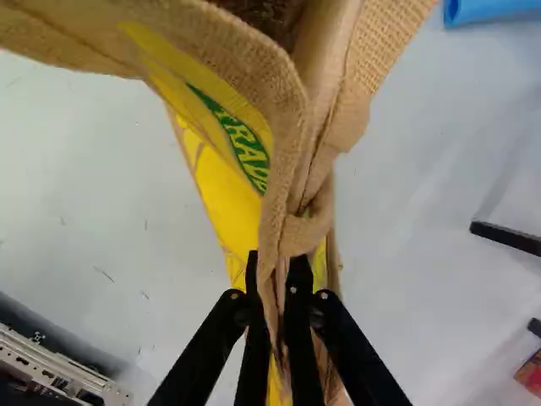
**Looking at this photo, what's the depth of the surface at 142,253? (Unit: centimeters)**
I'd estimate 39.6cm.

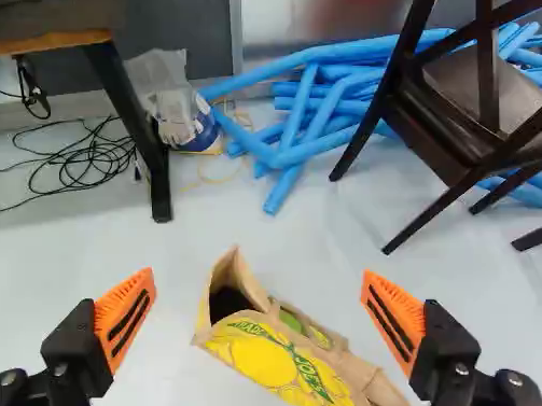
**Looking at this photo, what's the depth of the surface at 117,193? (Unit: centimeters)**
I'd estimate 98.7cm.

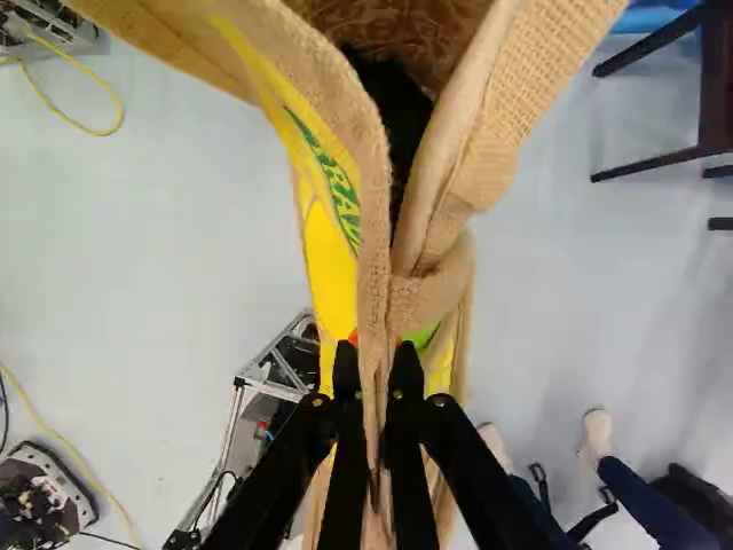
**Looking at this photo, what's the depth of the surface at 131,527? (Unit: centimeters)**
I'd estimate 143.2cm.

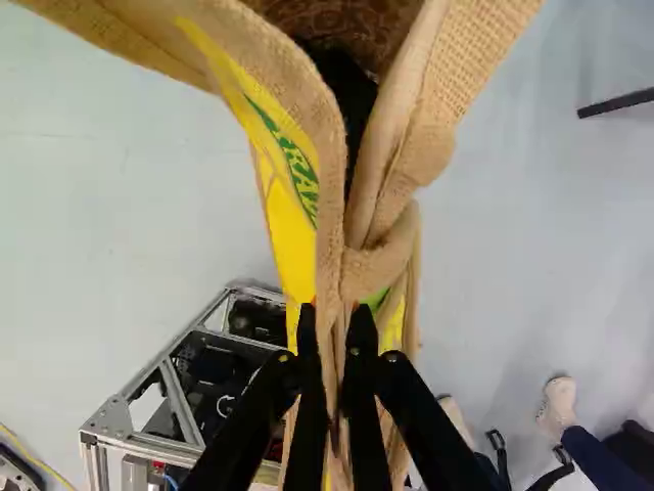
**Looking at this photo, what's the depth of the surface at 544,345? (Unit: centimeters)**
I'd estimate 94.0cm.

